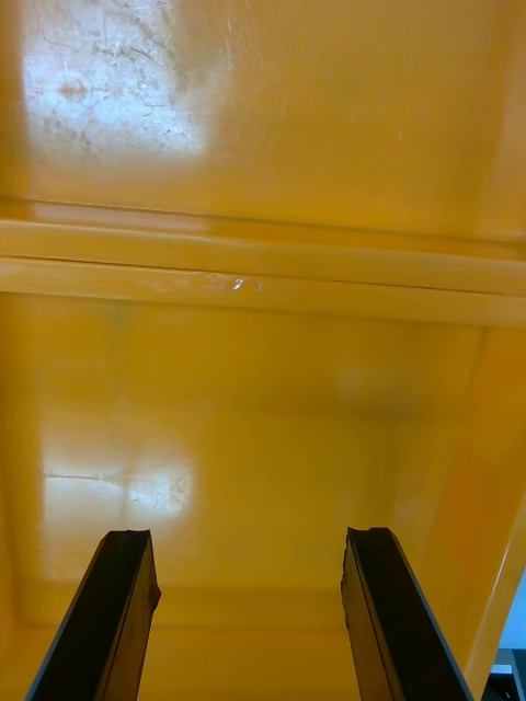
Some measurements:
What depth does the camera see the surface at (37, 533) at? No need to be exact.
295mm
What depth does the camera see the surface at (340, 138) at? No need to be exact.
228mm
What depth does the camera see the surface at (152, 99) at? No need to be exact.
217mm
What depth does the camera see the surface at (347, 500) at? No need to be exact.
300mm
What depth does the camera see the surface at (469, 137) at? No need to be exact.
231mm
